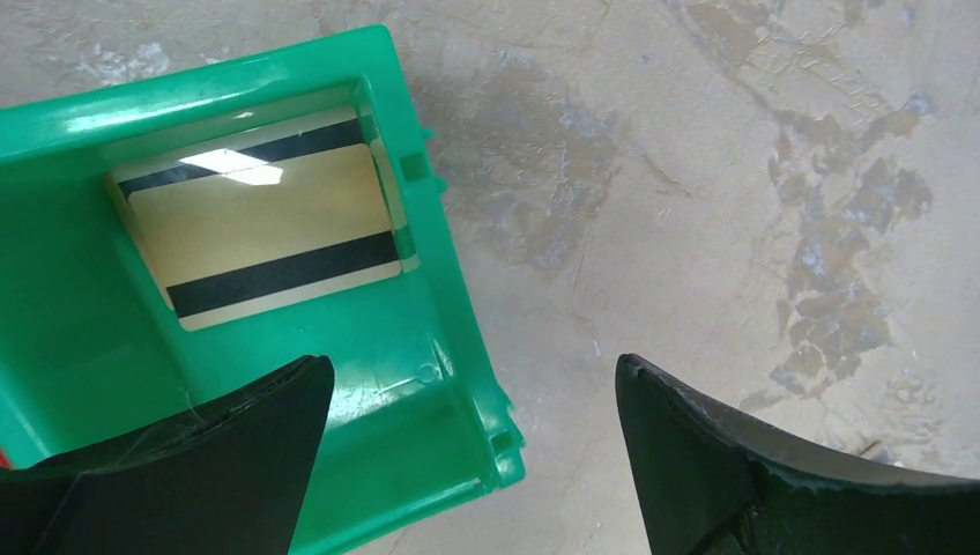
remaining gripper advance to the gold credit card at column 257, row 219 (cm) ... 6.1
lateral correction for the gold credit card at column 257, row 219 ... left
